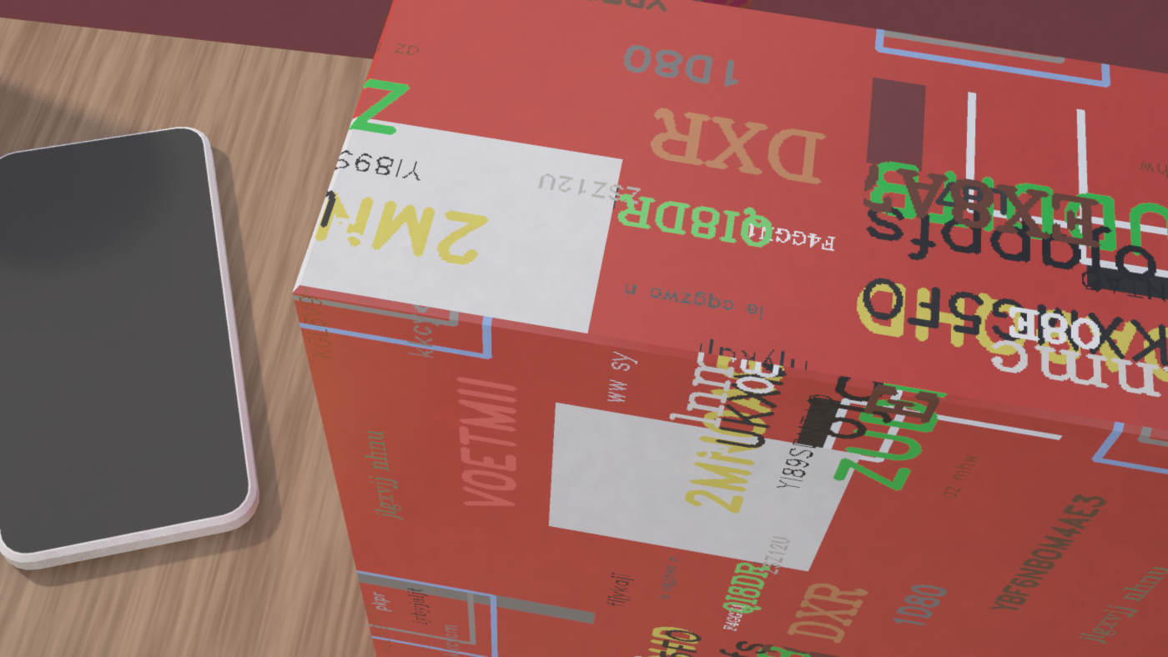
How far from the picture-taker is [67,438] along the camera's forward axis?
15.55 inches

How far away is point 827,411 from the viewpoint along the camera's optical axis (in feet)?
0.597

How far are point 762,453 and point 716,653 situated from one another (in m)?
0.078

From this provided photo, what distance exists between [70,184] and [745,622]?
0.292 m

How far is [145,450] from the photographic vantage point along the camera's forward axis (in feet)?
1.293

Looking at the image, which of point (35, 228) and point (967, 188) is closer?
point (967, 188)

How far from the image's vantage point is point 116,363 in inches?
16.09

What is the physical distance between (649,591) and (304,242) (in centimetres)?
23.9

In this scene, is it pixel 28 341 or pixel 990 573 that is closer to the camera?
pixel 990 573

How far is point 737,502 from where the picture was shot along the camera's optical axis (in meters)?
0.207

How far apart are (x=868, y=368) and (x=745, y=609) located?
77mm

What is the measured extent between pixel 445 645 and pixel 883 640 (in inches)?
3.51

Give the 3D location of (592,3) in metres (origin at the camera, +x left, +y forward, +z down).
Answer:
(-0.001, 0.209, -0.048)

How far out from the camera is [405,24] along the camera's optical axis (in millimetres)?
205

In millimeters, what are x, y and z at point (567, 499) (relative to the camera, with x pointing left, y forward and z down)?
(3, 216, 26)

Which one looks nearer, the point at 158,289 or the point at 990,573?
the point at 990,573

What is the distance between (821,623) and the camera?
0.239 m

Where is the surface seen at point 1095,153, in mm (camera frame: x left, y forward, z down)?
(-72, 198, -25)

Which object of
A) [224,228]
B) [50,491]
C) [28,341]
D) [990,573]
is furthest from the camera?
[224,228]

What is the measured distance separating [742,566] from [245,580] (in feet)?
0.653

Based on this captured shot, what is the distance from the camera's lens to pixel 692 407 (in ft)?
0.613

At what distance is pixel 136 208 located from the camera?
17.30 inches

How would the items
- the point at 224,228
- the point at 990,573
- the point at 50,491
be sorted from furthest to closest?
1. the point at 224,228
2. the point at 50,491
3. the point at 990,573
